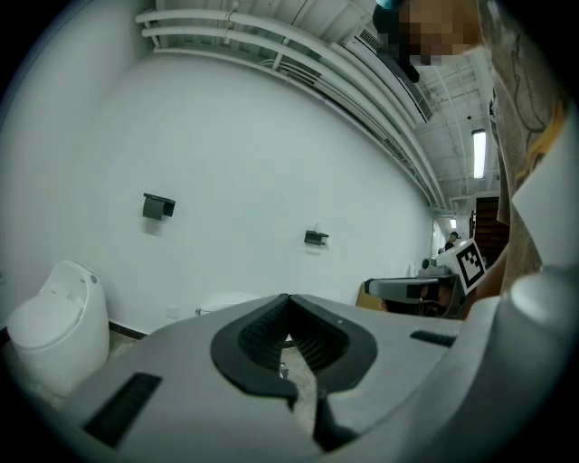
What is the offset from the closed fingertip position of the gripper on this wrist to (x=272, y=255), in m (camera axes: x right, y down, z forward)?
(-0.129, 0.142, 0.885)

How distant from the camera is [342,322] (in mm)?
62

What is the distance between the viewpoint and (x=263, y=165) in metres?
0.955

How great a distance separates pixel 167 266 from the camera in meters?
0.695

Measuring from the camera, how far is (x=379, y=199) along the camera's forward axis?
1.577m

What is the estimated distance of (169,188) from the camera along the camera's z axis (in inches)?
27.34

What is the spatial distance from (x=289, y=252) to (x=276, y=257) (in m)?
0.115

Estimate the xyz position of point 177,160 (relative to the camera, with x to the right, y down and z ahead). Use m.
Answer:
(-0.741, -0.458, 0.704)

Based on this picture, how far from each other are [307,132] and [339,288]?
61.71 inches

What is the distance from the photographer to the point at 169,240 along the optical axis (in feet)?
2.310

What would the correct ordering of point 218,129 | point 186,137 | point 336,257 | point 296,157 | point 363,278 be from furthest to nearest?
point 363,278
point 336,257
point 296,157
point 218,129
point 186,137

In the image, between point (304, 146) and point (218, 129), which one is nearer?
point (218, 129)

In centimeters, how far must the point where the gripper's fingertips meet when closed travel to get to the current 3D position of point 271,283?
96.5

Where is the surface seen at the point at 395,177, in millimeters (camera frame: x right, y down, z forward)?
(1750, -846, 1828)

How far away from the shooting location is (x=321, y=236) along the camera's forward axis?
3.513ft

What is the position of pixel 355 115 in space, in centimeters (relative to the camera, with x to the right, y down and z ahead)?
(82.4, -142.5, 131.2)

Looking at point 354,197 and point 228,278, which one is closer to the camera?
point 228,278

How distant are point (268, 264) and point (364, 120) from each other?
6.659 ft

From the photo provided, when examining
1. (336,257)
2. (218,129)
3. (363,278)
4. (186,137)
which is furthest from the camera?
(363,278)

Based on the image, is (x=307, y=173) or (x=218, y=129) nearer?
(x=218, y=129)

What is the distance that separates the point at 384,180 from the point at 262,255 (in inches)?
75.81

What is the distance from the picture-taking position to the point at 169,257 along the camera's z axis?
0.703 metres

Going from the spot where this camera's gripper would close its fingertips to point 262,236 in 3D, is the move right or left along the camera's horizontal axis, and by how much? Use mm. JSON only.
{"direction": "left", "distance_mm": 195}

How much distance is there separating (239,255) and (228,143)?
2.649 ft

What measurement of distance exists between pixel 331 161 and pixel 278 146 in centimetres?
55.2

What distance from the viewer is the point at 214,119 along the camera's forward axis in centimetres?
78.4

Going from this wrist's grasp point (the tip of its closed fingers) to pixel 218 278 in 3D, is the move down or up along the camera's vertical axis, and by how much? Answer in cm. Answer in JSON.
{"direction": "down", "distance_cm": 27.8}
